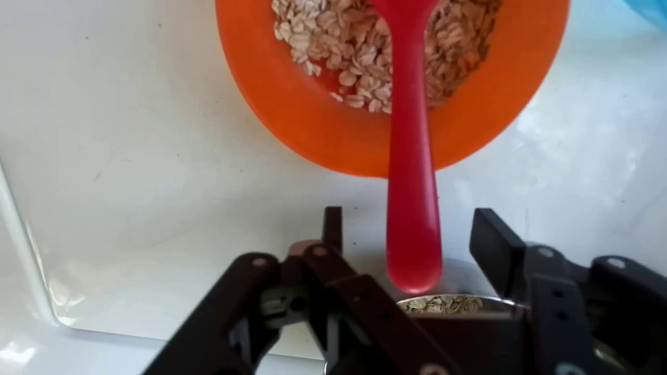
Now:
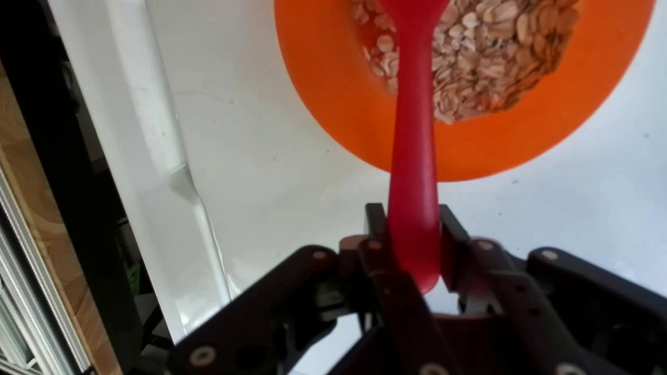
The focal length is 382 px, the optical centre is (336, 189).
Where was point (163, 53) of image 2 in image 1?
out of view
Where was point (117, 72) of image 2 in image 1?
out of view
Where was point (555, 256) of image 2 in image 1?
on the gripper
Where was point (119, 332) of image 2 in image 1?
out of view
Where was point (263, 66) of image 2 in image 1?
out of view
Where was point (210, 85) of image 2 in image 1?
out of view
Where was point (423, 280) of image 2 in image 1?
on the gripper
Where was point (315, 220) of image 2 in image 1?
[146, 124]
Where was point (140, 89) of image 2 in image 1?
out of view
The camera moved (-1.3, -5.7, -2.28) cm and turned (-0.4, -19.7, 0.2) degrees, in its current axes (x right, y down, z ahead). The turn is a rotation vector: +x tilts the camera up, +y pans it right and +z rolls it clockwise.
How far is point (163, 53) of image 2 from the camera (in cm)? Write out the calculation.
Same point in image 1: out of view, so can't triangulate
Estimated depth ≈ 23.9 cm
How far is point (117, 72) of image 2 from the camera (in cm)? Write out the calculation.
Same point in image 1: out of view, so can't triangulate
Estimated depth ≈ 26.2 cm
